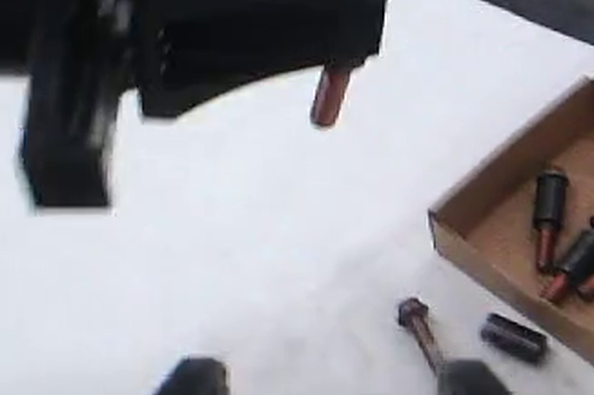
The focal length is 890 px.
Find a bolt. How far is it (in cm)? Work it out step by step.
Location: (414, 312)
Edge pixels: (407, 299), (431, 369)
Apparent span = sqrt((431 - 407)^2 + (369 - 299)^2) = 74 px
Real span ≈ 4.2 cm
Distance = focal length * real span / apparent span = 890 * 4.2 / 74 = 50.5 cm
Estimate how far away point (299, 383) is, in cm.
51.0
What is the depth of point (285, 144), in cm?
64.1
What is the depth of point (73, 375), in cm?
54.1
